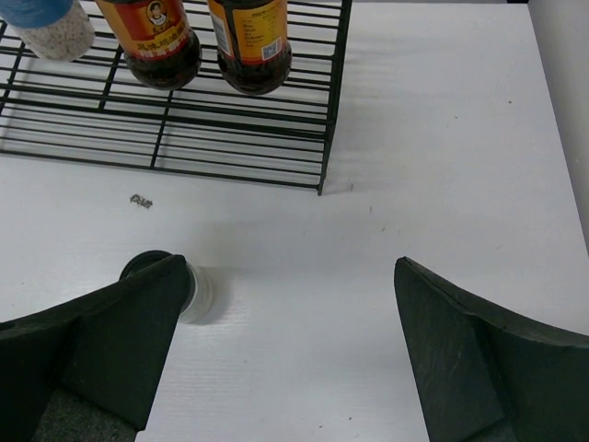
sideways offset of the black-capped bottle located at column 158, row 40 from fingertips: 10.5 cm left
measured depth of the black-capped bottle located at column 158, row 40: 27.3 cm
